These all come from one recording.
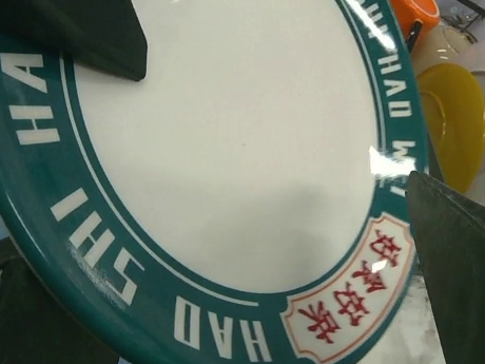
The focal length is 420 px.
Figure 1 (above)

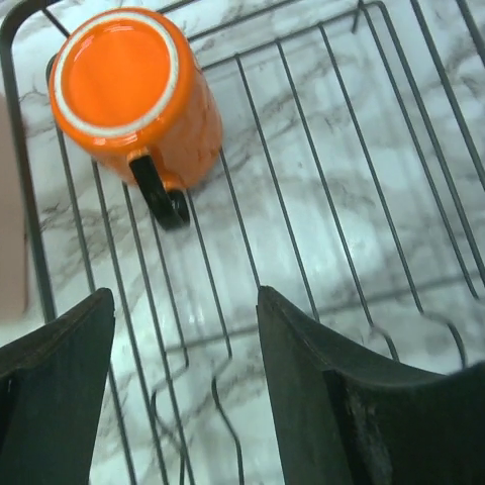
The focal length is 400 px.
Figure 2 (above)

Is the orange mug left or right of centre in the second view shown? Left.
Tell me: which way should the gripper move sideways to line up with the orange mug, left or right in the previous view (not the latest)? Right.
